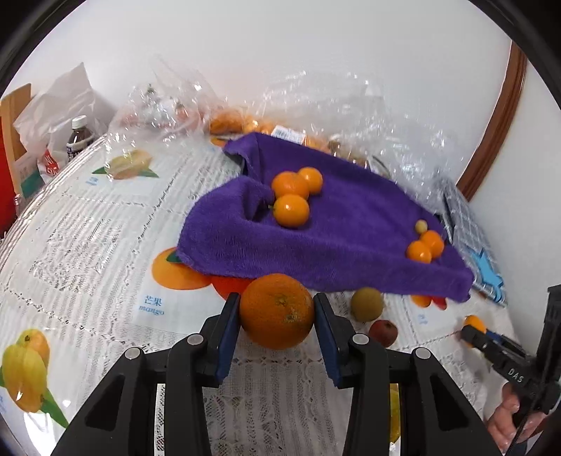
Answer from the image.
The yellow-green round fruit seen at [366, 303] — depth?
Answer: 0.151 m
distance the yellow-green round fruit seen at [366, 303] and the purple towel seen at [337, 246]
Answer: 0.051 m
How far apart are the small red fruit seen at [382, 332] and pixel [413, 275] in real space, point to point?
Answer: 0.082 m
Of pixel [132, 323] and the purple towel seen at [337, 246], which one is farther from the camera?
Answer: The purple towel seen at [337, 246]
